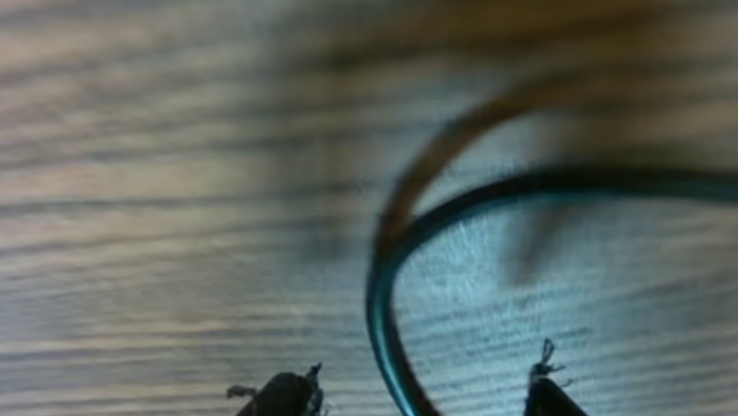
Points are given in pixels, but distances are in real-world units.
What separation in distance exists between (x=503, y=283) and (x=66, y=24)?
85mm

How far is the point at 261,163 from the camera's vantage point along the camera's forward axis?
0.103m

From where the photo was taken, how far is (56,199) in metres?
0.115

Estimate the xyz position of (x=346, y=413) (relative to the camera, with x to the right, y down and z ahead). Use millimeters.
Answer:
(-5, 46, 135)

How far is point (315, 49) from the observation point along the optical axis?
3.53 inches

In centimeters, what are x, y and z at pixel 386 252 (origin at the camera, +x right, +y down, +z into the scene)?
(0.3, 0.8, 10.8)

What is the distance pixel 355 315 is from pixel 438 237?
0.026 m

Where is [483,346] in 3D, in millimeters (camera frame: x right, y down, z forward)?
(23, 28, 117)

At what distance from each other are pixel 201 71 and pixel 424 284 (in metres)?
0.054

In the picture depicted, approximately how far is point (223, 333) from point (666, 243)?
89 mm

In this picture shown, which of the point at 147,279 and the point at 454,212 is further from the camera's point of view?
the point at 147,279

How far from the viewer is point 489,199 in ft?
0.323

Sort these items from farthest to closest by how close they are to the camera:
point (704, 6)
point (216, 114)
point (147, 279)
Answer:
1. point (147, 279)
2. point (216, 114)
3. point (704, 6)

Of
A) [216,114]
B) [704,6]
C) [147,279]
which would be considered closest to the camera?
[704,6]

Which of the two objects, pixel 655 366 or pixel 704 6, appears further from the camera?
pixel 655 366

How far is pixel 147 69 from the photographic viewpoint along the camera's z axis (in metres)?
0.096

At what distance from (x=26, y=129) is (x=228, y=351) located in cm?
5.8

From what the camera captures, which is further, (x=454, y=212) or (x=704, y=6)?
(x=454, y=212)

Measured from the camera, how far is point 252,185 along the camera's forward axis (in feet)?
0.346

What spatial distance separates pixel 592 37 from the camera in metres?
0.081

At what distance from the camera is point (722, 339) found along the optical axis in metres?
0.106

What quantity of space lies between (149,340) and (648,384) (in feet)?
0.347

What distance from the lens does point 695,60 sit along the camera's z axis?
0.263ft
